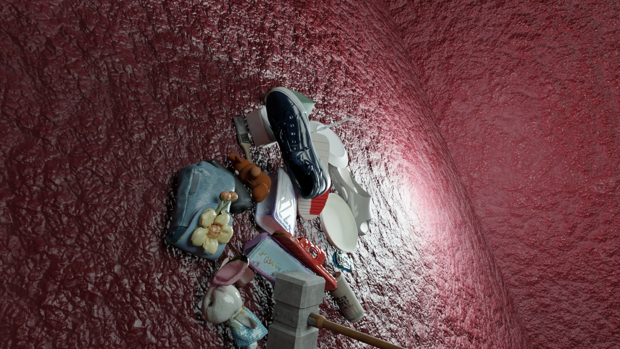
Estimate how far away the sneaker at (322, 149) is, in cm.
123.6
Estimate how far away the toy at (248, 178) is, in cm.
102.5
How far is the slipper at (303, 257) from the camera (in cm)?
107.6
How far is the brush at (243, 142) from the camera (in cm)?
111.9
